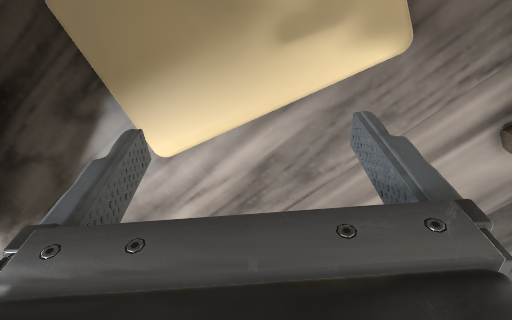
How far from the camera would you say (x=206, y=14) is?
26.5 cm

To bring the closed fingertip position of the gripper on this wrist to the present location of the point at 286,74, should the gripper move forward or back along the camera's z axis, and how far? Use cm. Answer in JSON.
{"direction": "forward", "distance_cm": 12.8}

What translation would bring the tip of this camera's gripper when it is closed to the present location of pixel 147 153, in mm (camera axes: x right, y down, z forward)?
(-55, 9, 0)

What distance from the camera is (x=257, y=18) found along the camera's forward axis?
0.27m

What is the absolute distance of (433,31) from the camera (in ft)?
1.02

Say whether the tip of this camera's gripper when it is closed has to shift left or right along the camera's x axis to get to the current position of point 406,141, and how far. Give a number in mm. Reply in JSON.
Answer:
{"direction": "right", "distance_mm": 68}

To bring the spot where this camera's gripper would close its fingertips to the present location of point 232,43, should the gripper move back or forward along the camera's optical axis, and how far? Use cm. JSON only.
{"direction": "forward", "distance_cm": 11.4}

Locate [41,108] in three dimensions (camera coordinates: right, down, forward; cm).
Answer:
(-24.9, -6.0, 34.8)

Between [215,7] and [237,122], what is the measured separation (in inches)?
4.30

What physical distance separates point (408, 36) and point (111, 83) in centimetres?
28.5

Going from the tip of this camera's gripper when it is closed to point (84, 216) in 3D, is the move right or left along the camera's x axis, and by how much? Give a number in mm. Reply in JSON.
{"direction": "left", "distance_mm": 55}

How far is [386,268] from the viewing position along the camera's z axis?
62mm

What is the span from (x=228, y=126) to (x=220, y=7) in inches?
4.44

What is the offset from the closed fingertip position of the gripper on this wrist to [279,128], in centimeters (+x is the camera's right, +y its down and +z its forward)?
(3.2, -2.5, 19.9)

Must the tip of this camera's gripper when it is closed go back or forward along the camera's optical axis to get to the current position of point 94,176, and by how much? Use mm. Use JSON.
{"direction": "back", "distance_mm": 42}

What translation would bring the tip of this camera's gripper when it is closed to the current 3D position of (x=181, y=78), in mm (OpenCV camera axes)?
(-69, -67, 129)

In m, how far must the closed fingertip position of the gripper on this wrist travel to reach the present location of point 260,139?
0.21

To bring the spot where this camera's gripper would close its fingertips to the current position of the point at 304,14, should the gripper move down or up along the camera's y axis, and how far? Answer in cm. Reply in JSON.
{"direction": "up", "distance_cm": 11.6}

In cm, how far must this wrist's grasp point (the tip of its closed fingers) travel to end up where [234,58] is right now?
14.7

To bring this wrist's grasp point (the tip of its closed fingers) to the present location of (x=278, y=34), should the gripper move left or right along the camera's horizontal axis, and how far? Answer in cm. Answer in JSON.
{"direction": "right", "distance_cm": 2.5}
